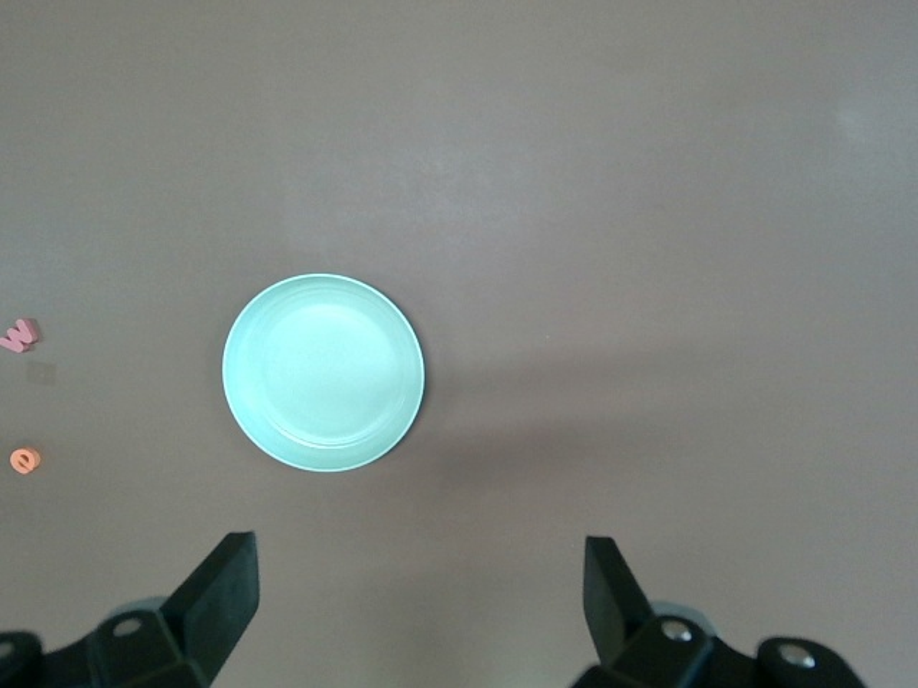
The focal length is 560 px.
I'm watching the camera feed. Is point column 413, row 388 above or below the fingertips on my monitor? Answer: above
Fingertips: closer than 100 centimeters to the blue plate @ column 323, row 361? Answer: yes
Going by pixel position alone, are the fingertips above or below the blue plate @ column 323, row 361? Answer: below
